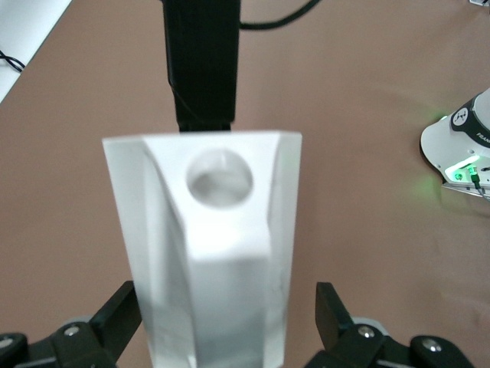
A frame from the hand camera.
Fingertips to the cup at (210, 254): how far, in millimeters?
Approx. 78mm
